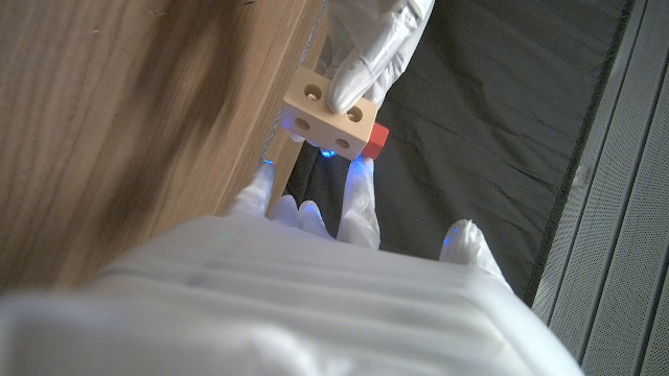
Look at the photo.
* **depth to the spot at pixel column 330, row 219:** 68.0 cm
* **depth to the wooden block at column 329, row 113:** 12.9 cm
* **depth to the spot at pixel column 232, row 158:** 33.0 cm
